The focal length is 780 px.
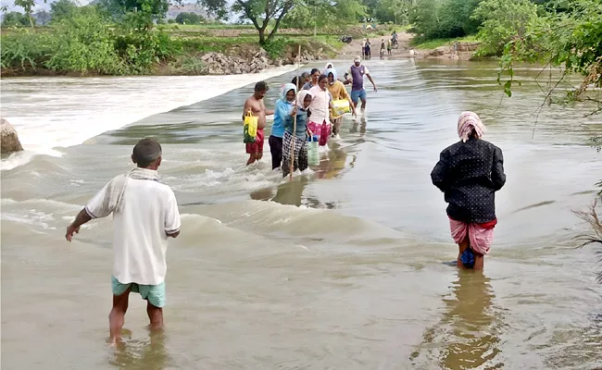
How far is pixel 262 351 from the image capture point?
16.9ft

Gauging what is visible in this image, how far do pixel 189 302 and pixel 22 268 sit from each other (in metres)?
2.02

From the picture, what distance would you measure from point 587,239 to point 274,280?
3128 millimetres

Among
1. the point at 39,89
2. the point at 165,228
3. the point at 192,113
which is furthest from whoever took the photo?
the point at 39,89

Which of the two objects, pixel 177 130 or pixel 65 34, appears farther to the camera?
pixel 65 34

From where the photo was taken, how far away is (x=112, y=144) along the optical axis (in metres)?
16.9

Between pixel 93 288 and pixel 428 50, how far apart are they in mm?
54469

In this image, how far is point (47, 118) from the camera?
75.2 feet

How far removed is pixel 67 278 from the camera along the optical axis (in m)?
6.95

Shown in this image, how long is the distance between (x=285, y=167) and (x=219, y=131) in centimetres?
683

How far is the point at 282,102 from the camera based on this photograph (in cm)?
1128

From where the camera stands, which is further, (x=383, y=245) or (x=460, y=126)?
(x=383, y=245)

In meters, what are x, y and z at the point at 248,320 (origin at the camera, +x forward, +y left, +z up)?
(5.78, 0.39, -1.01)

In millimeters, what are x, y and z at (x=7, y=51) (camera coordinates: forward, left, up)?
(45250, 17055, 7787)

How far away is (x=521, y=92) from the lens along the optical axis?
83.5ft

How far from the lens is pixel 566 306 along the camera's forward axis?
5879 millimetres

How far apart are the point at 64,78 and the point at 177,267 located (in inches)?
1567

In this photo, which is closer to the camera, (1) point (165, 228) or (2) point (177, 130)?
(1) point (165, 228)

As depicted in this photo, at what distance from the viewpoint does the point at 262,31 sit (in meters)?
54.5

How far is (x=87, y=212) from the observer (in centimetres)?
487

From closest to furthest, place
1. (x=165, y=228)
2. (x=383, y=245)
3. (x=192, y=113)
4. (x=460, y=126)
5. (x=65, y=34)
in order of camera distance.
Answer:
1. (x=165, y=228)
2. (x=460, y=126)
3. (x=383, y=245)
4. (x=192, y=113)
5. (x=65, y=34)

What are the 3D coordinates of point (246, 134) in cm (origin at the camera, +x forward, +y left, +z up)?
(1220, 85, 79)

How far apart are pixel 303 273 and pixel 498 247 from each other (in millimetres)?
2238
